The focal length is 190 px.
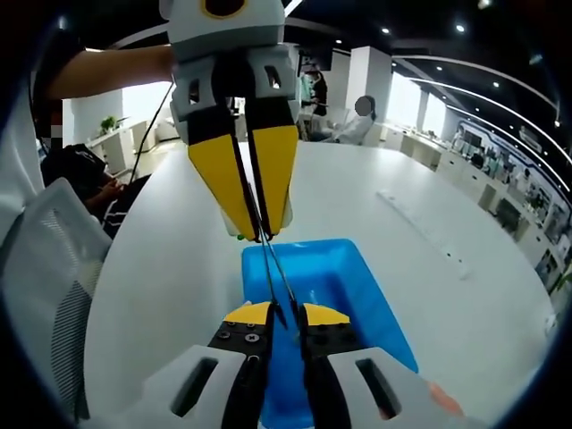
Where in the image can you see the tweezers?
(282, 274)

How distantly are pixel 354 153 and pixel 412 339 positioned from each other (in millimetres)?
712

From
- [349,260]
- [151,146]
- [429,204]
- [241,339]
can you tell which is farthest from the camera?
[151,146]

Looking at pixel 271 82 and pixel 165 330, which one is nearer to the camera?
pixel 271 82

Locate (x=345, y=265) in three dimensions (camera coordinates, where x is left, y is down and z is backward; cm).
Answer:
(-6.6, 5.4, -20.7)

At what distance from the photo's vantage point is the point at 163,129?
3.23 metres

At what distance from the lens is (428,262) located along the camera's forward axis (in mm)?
250

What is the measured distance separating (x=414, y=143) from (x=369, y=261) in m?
3.10

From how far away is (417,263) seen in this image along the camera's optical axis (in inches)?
9.78

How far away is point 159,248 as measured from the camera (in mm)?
231

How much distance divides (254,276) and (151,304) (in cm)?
13.2

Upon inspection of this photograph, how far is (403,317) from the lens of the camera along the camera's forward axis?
0.17 m

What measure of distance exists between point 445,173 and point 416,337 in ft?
8.39

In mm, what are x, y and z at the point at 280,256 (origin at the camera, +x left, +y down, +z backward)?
(8, 40, -194)

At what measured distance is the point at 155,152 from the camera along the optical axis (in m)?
2.85

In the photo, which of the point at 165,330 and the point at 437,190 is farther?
the point at 437,190

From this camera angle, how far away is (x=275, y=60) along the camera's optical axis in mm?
90

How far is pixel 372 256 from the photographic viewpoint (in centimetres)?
26.0
